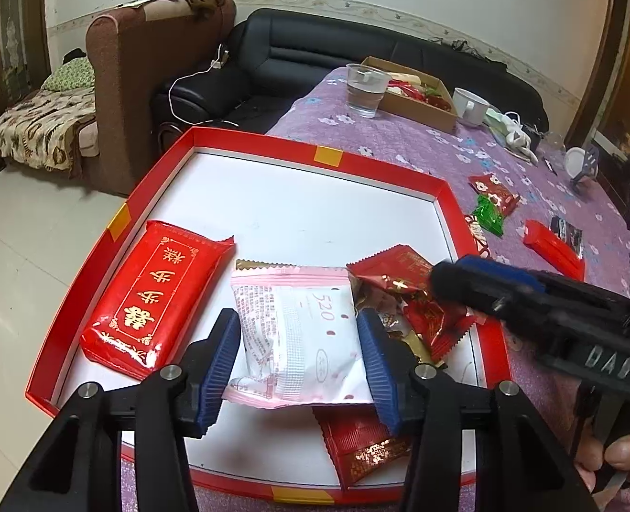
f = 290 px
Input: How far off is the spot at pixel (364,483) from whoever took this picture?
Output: Roughly 4.5in.
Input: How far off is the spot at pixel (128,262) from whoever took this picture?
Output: Roughly 5.8in.
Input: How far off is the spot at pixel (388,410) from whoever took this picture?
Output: Roughly 2.9in.
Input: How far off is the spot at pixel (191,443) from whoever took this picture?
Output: Roughly 4.4in.
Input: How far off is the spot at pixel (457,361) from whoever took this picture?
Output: Roughly 6.8in.
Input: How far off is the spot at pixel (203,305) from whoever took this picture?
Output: Roughly 6.3in.
